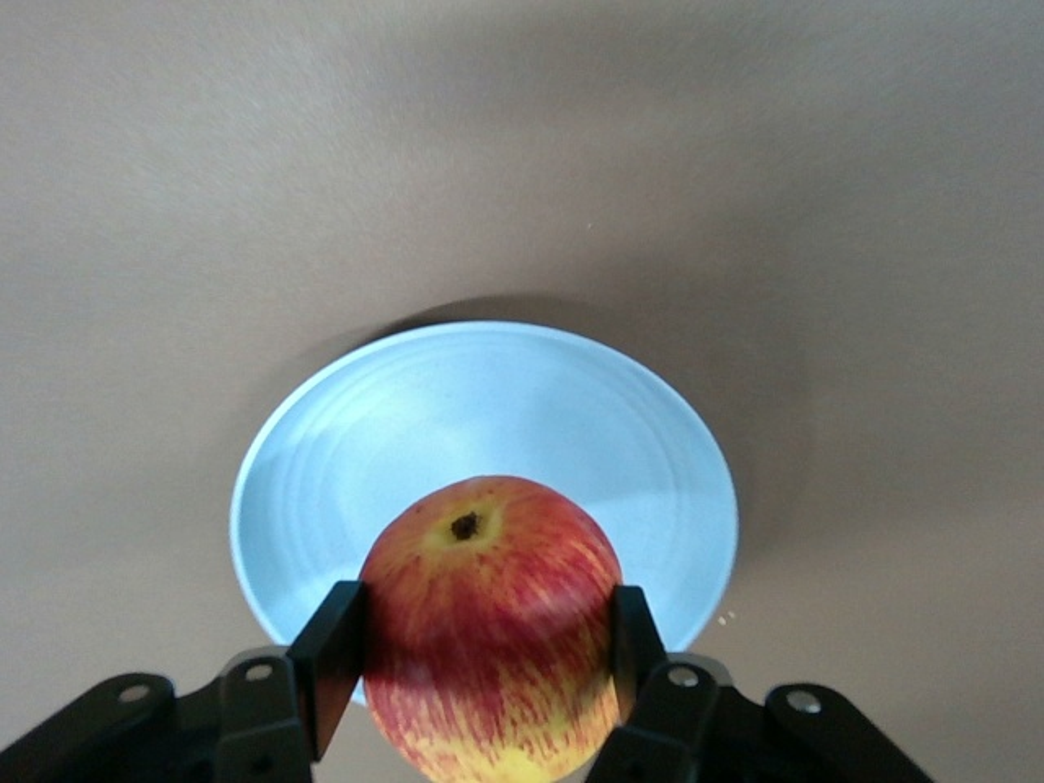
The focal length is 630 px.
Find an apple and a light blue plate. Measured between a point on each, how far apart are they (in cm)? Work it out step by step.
Apple: at (491, 578), depth: about 13.4 cm
Light blue plate: at (426, 408), depth: about 23.6 cm
Difference across the image: about 4.6 cm
Depth difference = 23.6 - 13.4 = 10.2 cm
Straight-line distance = sqrt(difference across the image^2 + depth difference^2) = sqrt(4.6^2 + 10.2^2) = 11.2 cm
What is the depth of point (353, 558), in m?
0.265
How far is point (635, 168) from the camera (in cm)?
20.8
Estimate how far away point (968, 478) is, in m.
0.268
